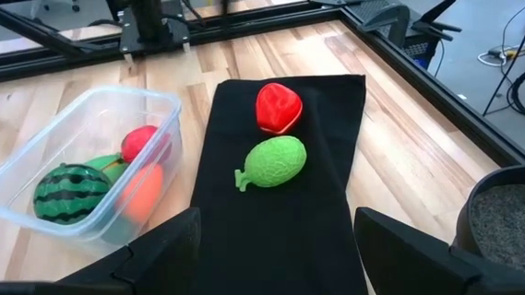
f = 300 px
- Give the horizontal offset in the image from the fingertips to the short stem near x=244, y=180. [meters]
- left: 0.022 m
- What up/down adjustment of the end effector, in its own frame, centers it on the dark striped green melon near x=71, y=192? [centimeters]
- down: 4.8 cm
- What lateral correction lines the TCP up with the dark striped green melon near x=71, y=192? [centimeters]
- left: 16.1 cm
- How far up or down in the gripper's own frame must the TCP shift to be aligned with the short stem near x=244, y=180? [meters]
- down: 0.067 m
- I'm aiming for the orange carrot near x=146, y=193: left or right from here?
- left
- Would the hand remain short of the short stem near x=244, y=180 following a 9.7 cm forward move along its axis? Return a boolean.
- true
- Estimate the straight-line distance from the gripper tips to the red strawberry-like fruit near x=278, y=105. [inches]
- 10.5 in
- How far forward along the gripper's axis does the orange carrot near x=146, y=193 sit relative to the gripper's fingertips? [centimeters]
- 16.7 cm
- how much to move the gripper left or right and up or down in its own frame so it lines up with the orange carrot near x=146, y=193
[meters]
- left: 0.115 m and down: 0.068 m
